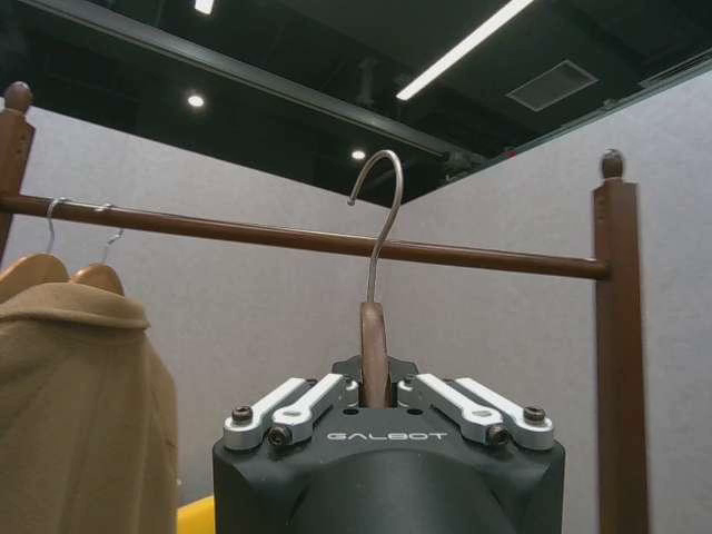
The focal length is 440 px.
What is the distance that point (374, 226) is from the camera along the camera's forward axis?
2572mm

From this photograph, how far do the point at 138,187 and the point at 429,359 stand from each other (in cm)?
157.6

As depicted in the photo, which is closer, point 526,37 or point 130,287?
point 130,287

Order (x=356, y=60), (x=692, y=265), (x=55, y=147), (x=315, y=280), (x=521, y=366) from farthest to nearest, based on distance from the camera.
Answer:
(x=356, y=60) > (x=315, y=280) > (x=55, y=147) > (x=521, y=366) > (x=692, y=265)

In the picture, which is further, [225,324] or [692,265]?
[225,324]

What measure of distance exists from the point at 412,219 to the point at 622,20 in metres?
2.59

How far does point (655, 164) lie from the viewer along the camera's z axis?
4.289 ft

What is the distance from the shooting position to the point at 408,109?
15.842 feet

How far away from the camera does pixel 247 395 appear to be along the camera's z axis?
87.24 inches

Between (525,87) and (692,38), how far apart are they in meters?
1.20

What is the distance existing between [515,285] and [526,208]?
0.29 metres

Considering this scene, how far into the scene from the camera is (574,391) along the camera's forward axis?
1.36 metres

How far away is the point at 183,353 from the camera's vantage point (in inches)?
82.76

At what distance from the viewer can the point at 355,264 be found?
8.153 feet

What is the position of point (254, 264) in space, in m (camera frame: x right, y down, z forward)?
(-0.515, -0.033, 2.307)

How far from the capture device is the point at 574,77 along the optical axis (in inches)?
146.99

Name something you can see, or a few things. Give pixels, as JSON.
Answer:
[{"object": "knob-topped post", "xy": [617, 334]}]

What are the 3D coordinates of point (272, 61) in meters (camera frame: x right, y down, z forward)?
(-0.823, -2.153, 4.478)
